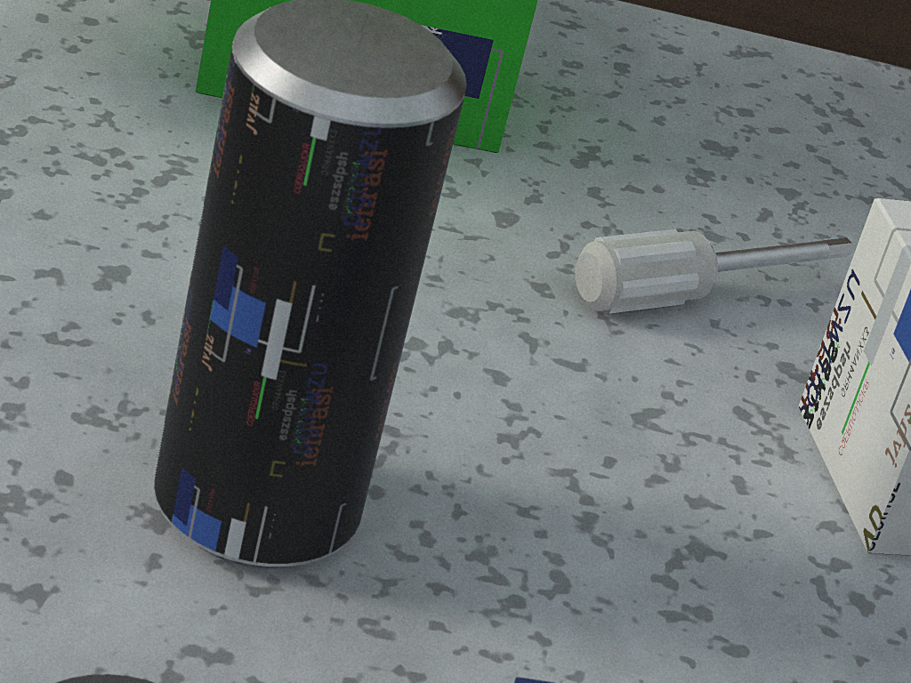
(1) What's the spatial distance between the can seen at (304, 277) and the point at (224, 535)? (Unit: inches)
Solution: 3.1 in
(2) Given the screwdriver seen at (674, 267) and the can seen at (304, 277), return the one closer to the camera.
Solution: The can, I think.
(3) Guess how far the point at (224, 535) is from the lens. (Unit: inches)
Solution: I'd estimate 22.3 in.
(4) What's the depth to the point at (717, 249)? (Unit: inches)
Solution: The depth is 29.6 in.
